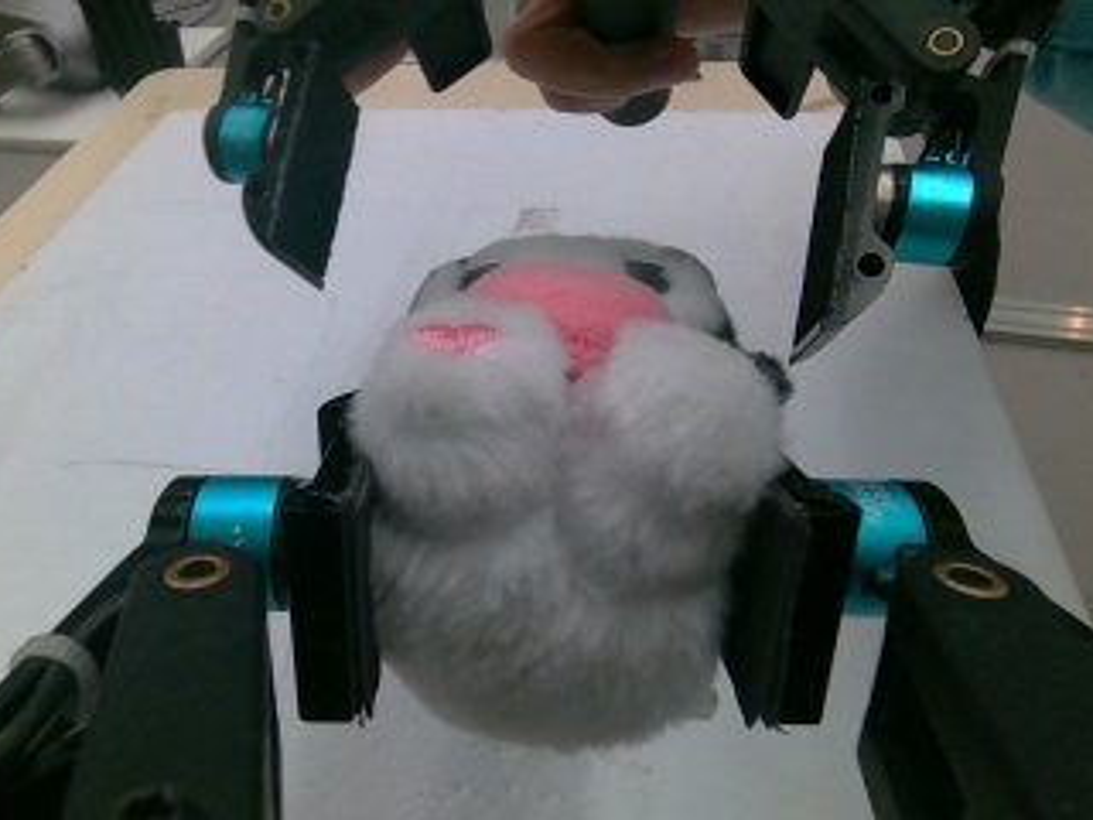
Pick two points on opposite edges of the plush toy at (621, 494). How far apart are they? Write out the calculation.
Physical size ≈ 4.2 cm
Edges: (377, 482), (756, 501)
Size in the image = sqrt((756 - 377)^2 + (501 - 482)^2) = 379 px
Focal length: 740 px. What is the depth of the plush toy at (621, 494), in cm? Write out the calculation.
Distance from the camera = focal length * physical size / size in the image = 740 * 4.2 / 379 = 8.2 cm
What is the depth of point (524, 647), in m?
0.083
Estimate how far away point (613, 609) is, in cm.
8.3
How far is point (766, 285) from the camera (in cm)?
37.1
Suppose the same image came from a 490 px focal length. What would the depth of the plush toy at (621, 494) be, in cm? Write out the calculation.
Distance from the camera = focal length * physical size / size in the image = 490 * 4.2 / 379 = 5.4 cm
